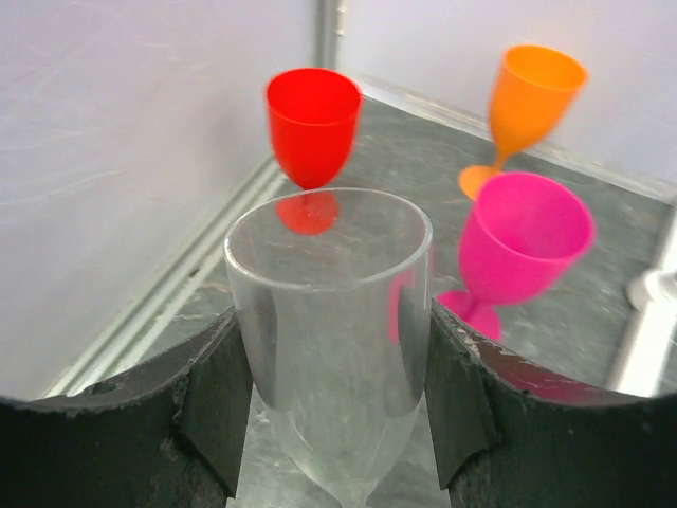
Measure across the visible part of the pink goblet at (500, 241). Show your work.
Real size ≈ 7.7 cm
Endpoints: (471, 212), (547, 288)
Size in the image = √((547 - 471)² + (288 - 212)²) = 107 px
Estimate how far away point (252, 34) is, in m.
0.467
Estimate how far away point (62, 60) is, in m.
0.284
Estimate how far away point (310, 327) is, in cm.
9.8
